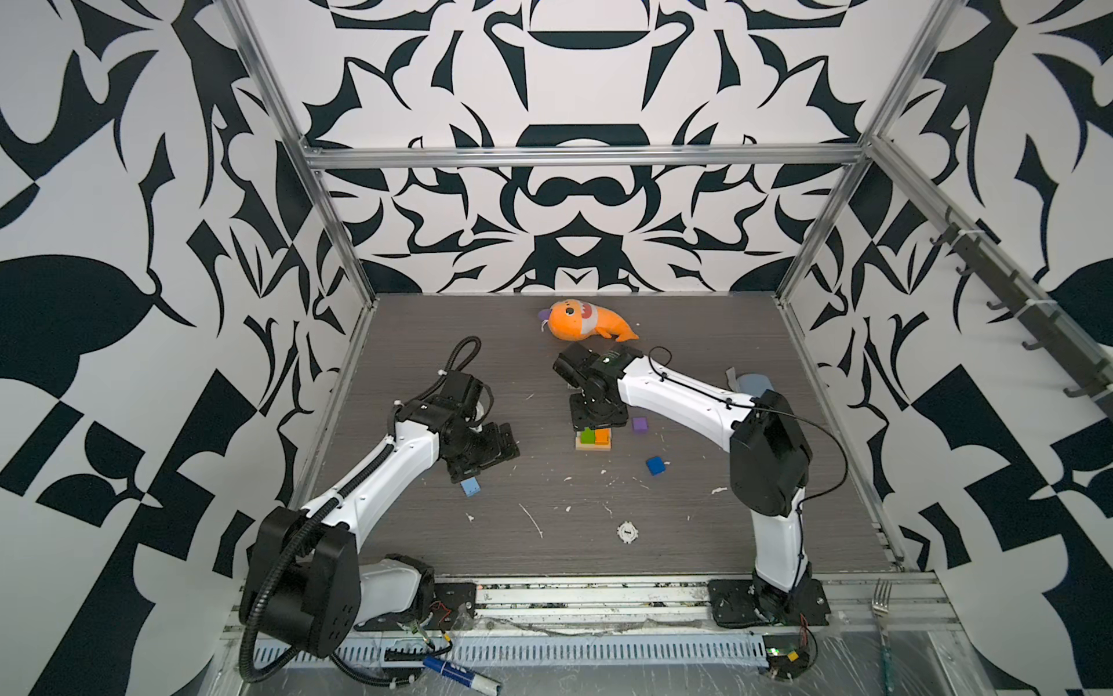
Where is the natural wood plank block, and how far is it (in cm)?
(580, 446), 93.5 cm
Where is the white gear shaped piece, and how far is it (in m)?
(628, 532), 0.831 m
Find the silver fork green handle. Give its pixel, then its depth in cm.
(880, 604), 74.9 cm
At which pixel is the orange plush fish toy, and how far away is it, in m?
(573, 325), 1.065 m
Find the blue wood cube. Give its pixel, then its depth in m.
(656, 466), 0.920 m
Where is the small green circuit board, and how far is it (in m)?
(786, 659), 0.711 m
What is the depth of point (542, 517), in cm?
85.1
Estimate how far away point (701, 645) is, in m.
0.719
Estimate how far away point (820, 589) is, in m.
0.764
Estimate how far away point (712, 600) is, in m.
0.754
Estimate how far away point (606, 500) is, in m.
0.874
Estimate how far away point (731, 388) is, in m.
1.025
